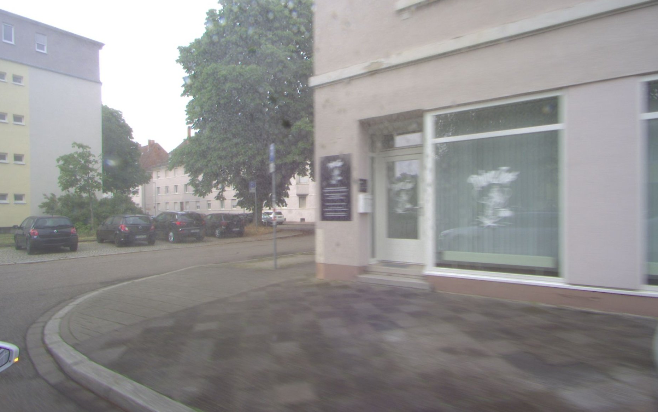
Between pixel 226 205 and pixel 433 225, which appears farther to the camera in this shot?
pixel 226 205

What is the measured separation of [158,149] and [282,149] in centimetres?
6762

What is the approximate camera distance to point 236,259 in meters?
10.4

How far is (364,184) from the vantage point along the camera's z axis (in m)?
6.79

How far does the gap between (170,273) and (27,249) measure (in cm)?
1137

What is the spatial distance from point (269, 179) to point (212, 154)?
16.2ft

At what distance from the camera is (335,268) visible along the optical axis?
686 cm

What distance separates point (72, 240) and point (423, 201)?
14.7 metres

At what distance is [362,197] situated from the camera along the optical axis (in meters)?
6.60

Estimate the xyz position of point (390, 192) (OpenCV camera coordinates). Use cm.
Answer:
(134, -29, 760)

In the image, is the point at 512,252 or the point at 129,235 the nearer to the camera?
the point at 512,252

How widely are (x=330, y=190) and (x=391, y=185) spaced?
4.17 ft

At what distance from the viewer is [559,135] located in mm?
5201

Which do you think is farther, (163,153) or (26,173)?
(163,153)

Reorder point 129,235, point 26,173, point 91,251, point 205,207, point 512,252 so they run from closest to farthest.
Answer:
point 512,252, point 91,251, point 129,235, point 26,173, point 205,207

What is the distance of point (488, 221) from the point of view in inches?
215

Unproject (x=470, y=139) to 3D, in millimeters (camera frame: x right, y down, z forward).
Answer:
(2385, -1071, 5892)

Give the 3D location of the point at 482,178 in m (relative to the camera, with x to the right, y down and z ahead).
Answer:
(2.43, -0.41, 5.51)

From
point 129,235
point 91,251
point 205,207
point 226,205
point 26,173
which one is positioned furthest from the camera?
point 205,207

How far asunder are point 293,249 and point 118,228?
8.92 meters

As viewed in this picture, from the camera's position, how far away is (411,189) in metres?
6.98

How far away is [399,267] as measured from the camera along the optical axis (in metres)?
6.39

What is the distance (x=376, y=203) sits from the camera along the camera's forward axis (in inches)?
284
